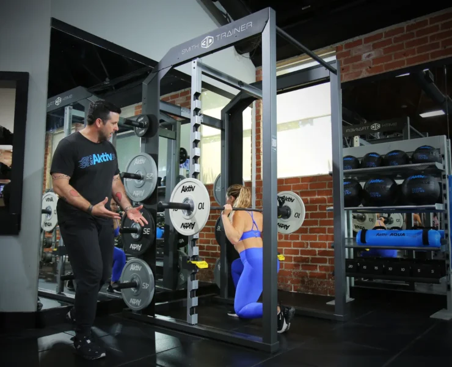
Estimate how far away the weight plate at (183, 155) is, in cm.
501.6
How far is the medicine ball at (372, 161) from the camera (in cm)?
389.6
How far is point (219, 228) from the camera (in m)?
4.348
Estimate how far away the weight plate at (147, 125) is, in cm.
352.1
